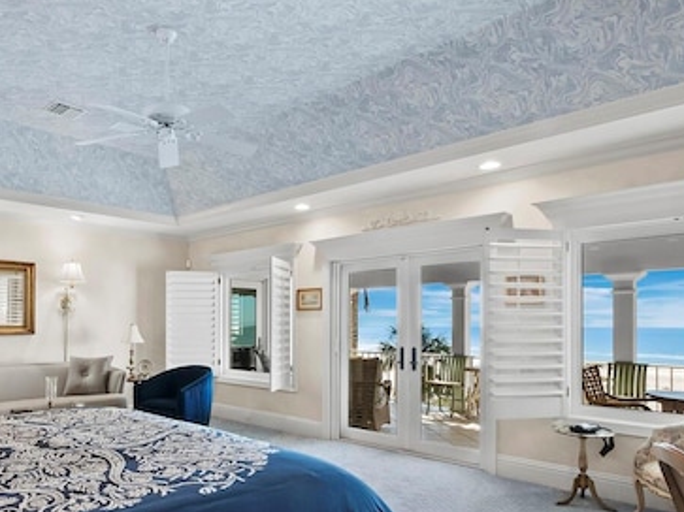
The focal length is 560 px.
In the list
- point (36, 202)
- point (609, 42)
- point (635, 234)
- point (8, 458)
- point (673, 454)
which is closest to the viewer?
point (673, 454)

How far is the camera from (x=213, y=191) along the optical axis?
6.11 metres

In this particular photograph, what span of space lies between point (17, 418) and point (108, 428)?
60 cm

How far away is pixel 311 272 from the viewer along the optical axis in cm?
615

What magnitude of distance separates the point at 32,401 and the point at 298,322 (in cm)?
287

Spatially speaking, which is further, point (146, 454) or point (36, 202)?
point (36, 202)

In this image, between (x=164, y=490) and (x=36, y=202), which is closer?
(x=164, y=490)

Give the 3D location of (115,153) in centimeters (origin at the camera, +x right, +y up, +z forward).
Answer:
(-238, 107, 574)

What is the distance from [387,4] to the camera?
3.42 metres

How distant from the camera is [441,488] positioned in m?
4.19

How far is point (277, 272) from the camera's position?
611 cm

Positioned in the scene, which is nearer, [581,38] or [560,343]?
[581,38]

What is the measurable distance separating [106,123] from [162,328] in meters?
3.04

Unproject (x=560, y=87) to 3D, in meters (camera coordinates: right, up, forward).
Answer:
(1.31, 1.02, 3.87)

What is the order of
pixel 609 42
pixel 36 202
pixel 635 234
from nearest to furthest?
pixel 609 42
pixel 635 234
pixel 36 202

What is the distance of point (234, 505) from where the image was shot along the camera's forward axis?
4.72ft

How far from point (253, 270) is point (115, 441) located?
186 inches

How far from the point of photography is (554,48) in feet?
12.1

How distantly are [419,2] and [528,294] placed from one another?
2.33 meters

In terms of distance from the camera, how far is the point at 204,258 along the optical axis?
7.22 metres

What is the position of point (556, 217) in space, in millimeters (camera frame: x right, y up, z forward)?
(1599, 266, 4666)

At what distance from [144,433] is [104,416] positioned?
1.66 feet

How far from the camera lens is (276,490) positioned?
158cm
